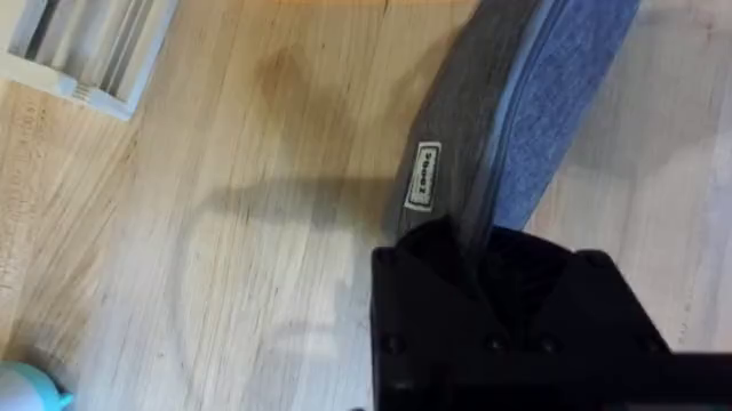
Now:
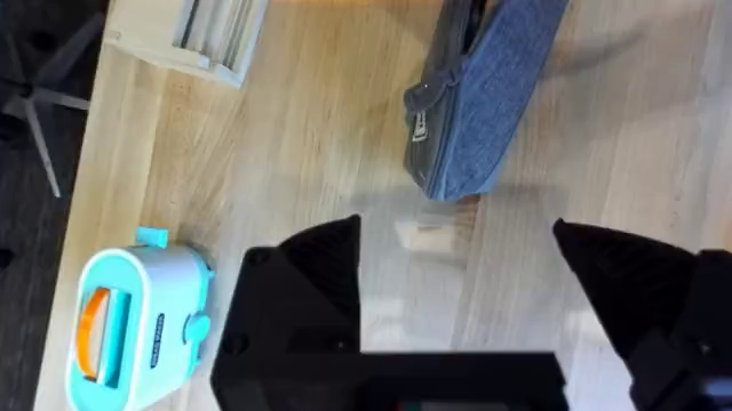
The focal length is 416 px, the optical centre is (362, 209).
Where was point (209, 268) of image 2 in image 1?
[63, 391]
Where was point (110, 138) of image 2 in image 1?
out of view
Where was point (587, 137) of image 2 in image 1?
[591, 227]
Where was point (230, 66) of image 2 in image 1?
[113, 91]
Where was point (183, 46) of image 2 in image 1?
[30, 55]
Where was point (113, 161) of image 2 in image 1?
out of view
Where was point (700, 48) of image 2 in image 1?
[710, 133]
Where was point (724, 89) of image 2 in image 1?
out of view
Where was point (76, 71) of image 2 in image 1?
out of view
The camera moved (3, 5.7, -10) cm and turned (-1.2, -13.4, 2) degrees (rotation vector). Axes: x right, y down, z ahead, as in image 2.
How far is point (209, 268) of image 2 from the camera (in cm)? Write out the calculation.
Same point in image 1: (63, 391)
Lens distortion: small
Corrected for the turn = (63, 391) rotated by (1.2, 13.4, -2) degrees = (198, 367)
Disparity in y = 367 − 268 = 99 px
Pixels from centre = 367 − 209 = 158 px
Depth = (focal length × move down − pixels from centre × move ahead) ÷ disparity = (416 × 5.7 − 158 × (-10)) ÷ 99 = (2371.2 − (-1580)) ÷ 99 = 3951.2 ÷ 99 = 39.9 cm
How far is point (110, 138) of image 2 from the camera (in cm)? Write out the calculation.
Same point in image 1: out of view, so can't triangulate
Depth by eye ≈ 43.3 cm
